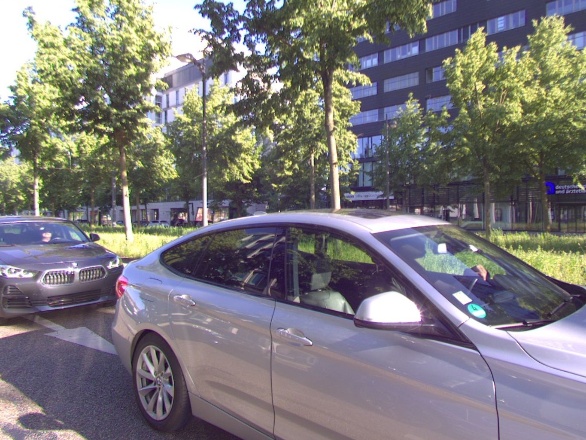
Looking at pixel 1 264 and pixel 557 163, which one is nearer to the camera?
pixel 1 264

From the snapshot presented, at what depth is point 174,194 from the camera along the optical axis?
51.8m

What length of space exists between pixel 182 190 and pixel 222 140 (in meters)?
23.6

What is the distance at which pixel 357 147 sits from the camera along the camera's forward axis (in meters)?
27.4

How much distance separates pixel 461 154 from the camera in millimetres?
18034

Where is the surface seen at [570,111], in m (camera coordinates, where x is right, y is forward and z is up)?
(15.83, 24.02, 5.99)

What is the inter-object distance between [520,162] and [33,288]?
95.7 ft

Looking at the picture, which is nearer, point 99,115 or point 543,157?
point 99,115

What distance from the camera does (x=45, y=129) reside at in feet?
82.8

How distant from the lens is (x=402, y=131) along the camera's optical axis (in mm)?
32451

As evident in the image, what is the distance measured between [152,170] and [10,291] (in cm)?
3519

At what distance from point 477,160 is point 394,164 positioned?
1418 cm

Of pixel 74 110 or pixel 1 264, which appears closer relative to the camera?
pixel 1 264

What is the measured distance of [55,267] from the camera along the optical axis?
605cm

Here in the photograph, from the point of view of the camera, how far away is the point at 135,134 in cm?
1627

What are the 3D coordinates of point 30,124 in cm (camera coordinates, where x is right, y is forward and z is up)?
(-1299, 2129, 458)

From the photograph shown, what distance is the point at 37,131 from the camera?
840 inches

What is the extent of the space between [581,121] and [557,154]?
2145mm

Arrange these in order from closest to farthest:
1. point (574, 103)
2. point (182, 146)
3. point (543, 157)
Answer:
point (574, 103) → point (543, 157) → point (182, 146)

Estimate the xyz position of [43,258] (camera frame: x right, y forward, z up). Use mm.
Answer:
(-3531, 6124, -525)

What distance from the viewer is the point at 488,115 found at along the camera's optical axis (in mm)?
17227

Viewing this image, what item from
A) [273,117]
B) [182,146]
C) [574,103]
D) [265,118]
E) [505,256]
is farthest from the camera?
[182,146]

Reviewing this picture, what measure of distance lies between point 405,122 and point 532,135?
16386mm
